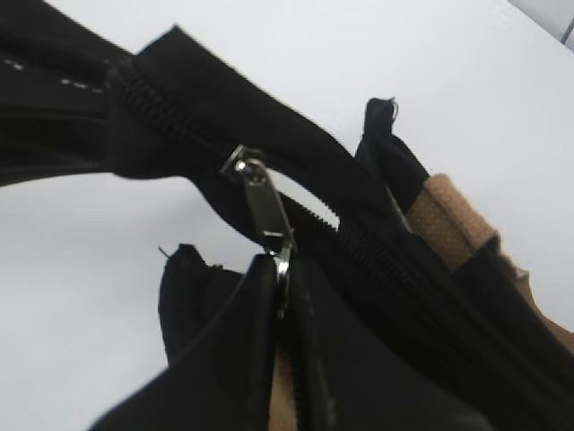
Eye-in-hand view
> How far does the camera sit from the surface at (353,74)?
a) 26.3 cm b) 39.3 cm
b
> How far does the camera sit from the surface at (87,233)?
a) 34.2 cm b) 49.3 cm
a
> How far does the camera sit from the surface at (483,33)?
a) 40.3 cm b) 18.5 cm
a
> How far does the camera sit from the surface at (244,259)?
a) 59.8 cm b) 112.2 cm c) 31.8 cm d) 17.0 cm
c
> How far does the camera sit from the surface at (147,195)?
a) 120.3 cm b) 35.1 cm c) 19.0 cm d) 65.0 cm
b
